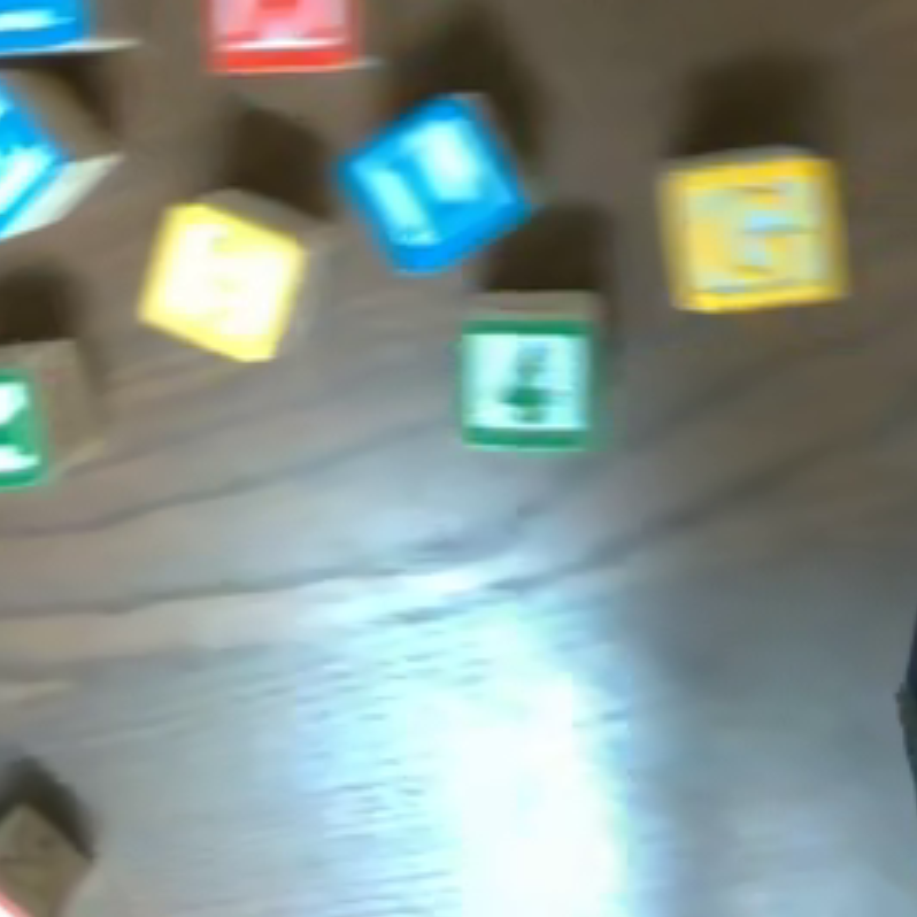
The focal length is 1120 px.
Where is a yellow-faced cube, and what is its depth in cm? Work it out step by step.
Location: (746, 201)
Edge pixels: (667, 238), (839, 221)
Size in the image = √((839 - 667)² + (238 - 221)²) = 173 px
Physical size ≈ 3.5 cm
Depth = focal length · physical size / size in the image = 1120 · 3.5 / 173 = 22.7 cm
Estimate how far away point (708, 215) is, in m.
0.236
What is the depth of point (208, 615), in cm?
31.1
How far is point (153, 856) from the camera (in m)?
0.332
